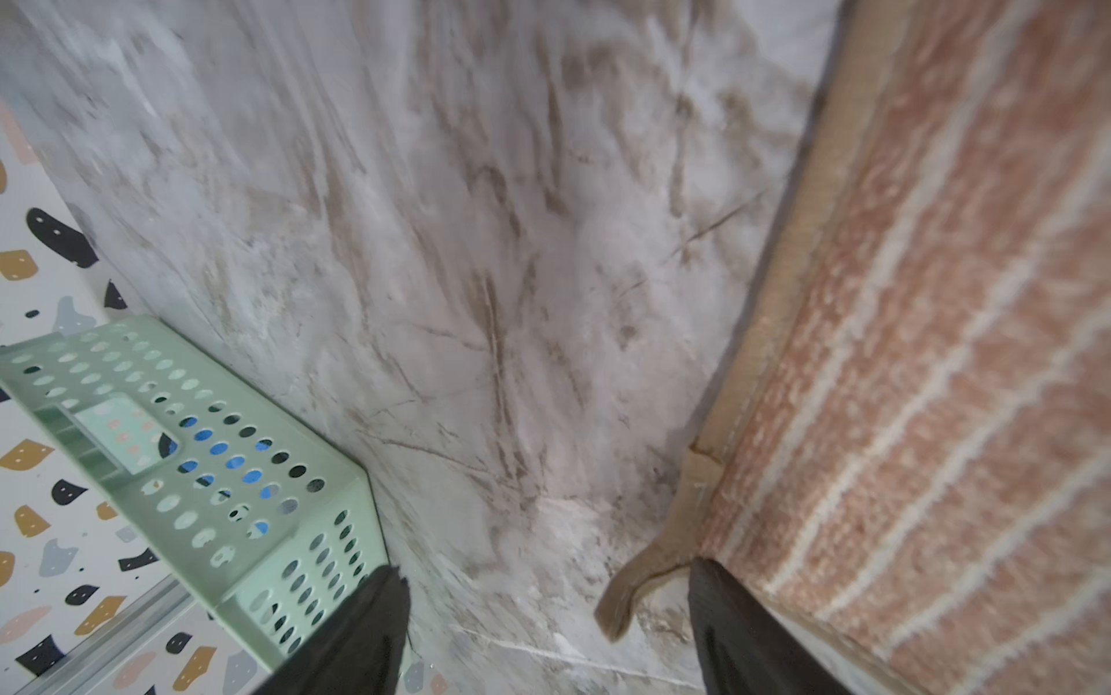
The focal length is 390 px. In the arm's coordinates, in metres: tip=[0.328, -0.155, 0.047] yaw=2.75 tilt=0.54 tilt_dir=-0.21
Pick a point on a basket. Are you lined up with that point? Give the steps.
Basket: pixel (249, 503)
Spot straight below the gripper: (606, 478)
Error right in the image ≈ -0.171 m
Error up in the image ≈ -0.068 m
Image right, in the arm's axes = (cos(yaw), sin(yaw)) = (cos(2.75), sin(2.75)) = (-0.924, 0.382)
Image up, in the arm's axes = (-sin(yaw), cos(yaw)) = (-0.382, -0.924)
Move = error right × image right + error up × image up = -0.171 × (-0.924, 0.382) + (-0.068) × (-0.382, -0.924) = (0.184, -0.002) m
Goal = tip + move = (0.328, -0.155) + (0.184, -0.002) = (0.512, -0.157) m
Length of the move = √(0.184² + (-0.002)²) = 0.184 m
Lined up (within 0.02 m)? 0.184 ≥ 0.02, so no
